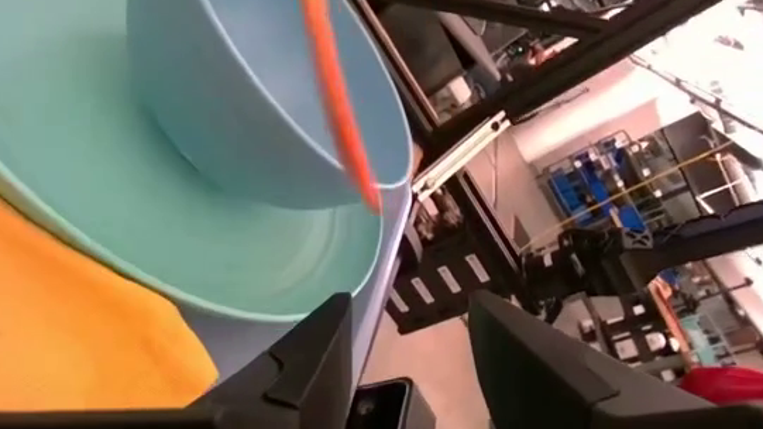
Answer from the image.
**If the image were mistakenly rotated 180 degrees, which side of centre would the blue bowl near (224, 78) land on, right or left?
a. left
b. right**
b.

**If this picture were projected onto a screen, which side would the turquoise plate near (20, 68) be on for the audience in front: left or right?
a. right
b. left**
b.

